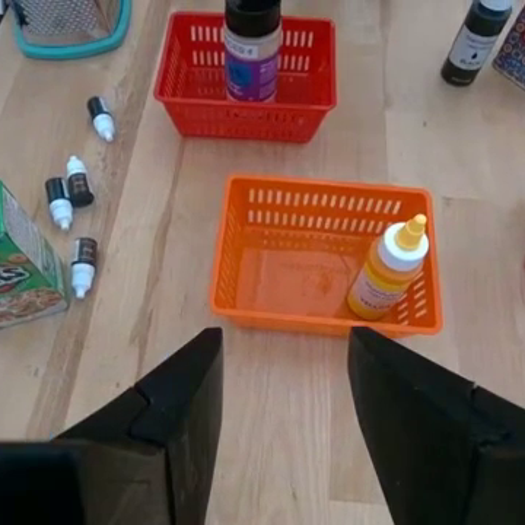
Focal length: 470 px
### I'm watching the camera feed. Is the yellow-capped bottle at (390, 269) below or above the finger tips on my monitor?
Above

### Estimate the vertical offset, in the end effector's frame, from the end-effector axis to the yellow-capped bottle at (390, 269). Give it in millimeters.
Down 48 millimeters

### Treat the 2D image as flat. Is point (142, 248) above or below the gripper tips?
Above

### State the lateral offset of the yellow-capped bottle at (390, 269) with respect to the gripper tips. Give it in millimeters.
Right 82 millimeters

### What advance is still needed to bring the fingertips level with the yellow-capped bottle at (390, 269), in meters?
0.176 meters

